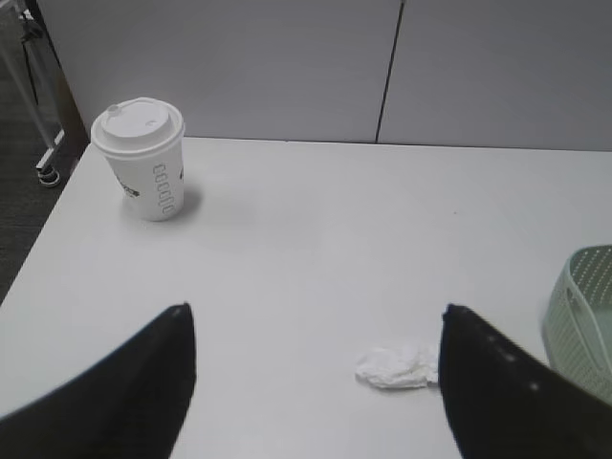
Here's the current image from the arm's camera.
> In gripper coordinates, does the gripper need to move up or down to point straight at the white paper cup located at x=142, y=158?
Shift down.
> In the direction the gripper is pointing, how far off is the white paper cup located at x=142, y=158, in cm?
33.2 cm along the approach axis.
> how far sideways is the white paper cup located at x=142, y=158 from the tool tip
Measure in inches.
Something like 6.3 in to the left.
